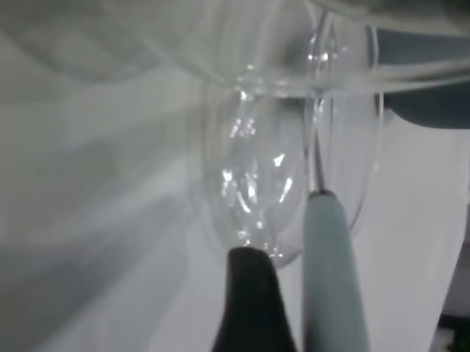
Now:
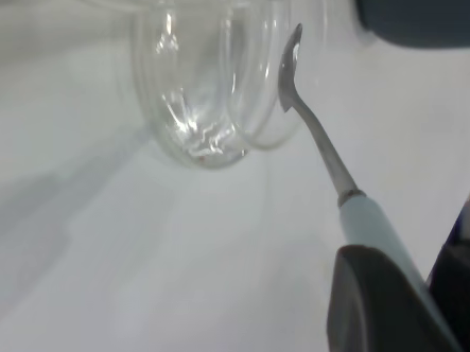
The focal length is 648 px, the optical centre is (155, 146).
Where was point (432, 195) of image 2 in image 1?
[429, 274]
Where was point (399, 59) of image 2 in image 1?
[407, 136]
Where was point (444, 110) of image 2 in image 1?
[437, 187]
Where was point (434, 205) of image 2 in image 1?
[431, 284]
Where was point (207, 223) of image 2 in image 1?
hidden
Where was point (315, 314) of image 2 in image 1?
out of view
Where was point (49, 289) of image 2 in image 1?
out of view
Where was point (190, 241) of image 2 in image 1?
hidden
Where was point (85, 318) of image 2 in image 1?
out of view
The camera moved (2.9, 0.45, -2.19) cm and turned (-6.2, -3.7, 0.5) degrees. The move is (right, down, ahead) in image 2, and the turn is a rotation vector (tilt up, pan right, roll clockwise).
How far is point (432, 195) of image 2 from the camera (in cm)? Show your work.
In image 1: (429, 274)
Lens distortion: small
Corrected for the turn = (429, 274) rotated by (6.2, 3.7, -0.5) degrees = (476, 202)
Disparity in x = 476 − 432 = 44 px
Pixels from centre = 476 − 155 = 321 px
Depth = (focal length × move right − pixels from centre × move ahead) / disparity = (648 × 2.9 − 321 × (-2.19)) / 44 = (1879.2 − (-702.99)) / 44 = 2582.19 / 44 = 58.7 cm
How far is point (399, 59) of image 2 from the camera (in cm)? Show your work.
In image 1: (407, 136)
Lens distortion: small
Corrected for the turn = (407, 136) rotated by (6.2, 3.7, -0.5) degrees = (458, 62)
Disparity in x = 458 − 399 = 59 px
Pixels from centre = 458 − 155 = 303 px
Depth = (focal length × move right − pixels from centre × move ahead) / disparity = (648 × 2.9 − 303 × (-2.19)) / 59 = (1879.2 − (-663.57)) / 59 = 2542.77 / 59 = 43.1 cm
